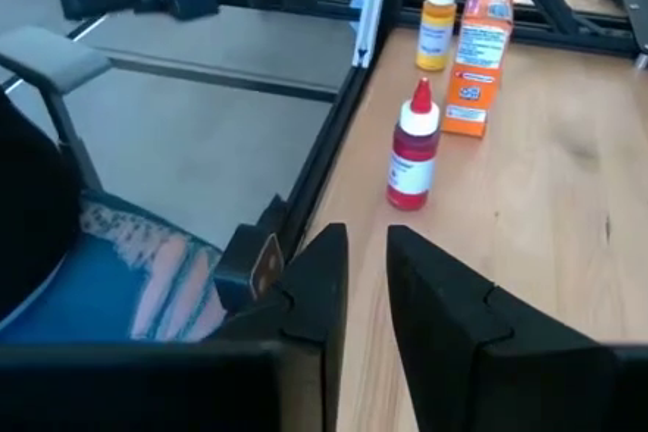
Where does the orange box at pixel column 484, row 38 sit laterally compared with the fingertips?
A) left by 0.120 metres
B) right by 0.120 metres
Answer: B
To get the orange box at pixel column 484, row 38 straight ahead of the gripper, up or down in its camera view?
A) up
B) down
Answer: A
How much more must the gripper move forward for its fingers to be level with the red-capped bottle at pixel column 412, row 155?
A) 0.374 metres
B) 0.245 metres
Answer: B
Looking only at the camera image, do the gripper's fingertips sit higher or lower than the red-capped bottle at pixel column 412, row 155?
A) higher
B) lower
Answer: B
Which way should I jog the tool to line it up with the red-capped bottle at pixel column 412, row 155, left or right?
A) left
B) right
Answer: B
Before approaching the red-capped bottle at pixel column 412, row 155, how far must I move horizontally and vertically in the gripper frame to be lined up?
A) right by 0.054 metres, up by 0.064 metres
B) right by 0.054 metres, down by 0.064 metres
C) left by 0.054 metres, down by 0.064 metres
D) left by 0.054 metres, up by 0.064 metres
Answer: B
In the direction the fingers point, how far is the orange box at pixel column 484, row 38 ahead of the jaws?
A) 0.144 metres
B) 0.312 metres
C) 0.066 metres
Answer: B
